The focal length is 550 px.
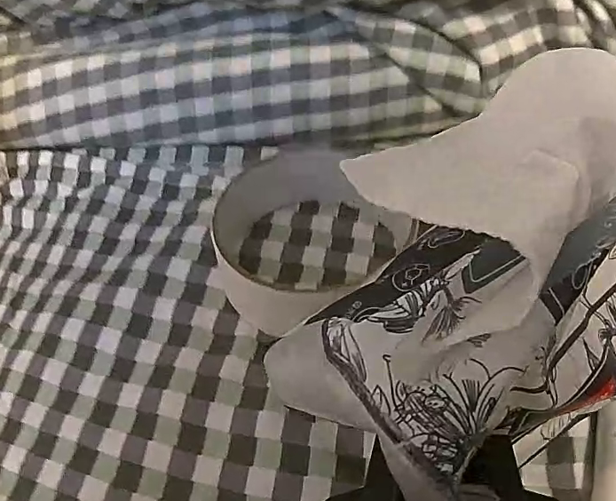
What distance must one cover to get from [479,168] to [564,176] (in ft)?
0.053

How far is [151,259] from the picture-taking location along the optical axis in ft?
0.776

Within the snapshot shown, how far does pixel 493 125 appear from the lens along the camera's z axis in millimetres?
108

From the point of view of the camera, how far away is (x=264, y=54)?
261 mm

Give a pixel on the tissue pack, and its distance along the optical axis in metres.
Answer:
(460, 364), 0.086 metres

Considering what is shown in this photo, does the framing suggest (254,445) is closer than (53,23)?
Yes

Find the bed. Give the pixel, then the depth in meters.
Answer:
(15, 459), 0.170 meters

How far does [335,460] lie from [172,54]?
8.14 inches

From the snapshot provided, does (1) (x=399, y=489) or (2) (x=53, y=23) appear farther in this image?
(2) (x=53, y=23)

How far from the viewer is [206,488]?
0.164m

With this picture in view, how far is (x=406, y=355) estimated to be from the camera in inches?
3.45

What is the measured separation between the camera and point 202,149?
0.280 metres

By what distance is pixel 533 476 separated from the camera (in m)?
0.157

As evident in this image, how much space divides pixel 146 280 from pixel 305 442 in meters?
0.101

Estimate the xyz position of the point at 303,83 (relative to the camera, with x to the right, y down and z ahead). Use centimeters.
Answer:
(-0.5, -8.2, 26.5)

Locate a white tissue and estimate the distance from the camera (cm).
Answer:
[540, 158], 9.8 cm

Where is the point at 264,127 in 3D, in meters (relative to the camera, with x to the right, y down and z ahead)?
(-0.024, -0.062, 0.275)

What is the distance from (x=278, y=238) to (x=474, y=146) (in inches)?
5.73

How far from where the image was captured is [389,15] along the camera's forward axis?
0.831ft

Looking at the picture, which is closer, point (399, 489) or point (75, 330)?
point (399, 489)
